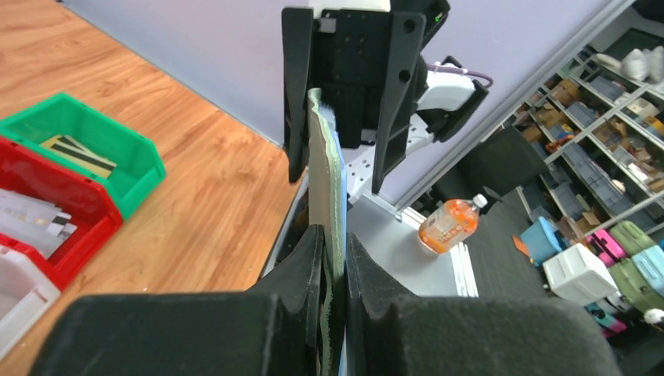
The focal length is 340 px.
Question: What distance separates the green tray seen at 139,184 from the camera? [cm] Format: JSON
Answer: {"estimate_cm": 50.7}

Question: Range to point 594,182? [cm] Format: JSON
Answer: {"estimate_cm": 411.9}

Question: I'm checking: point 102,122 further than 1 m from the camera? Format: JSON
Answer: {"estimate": false}

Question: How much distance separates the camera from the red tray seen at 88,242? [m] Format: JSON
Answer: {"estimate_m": 0.420}

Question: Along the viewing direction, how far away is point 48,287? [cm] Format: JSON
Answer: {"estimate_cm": 36.5}

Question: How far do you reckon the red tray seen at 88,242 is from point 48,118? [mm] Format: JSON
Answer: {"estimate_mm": 208}

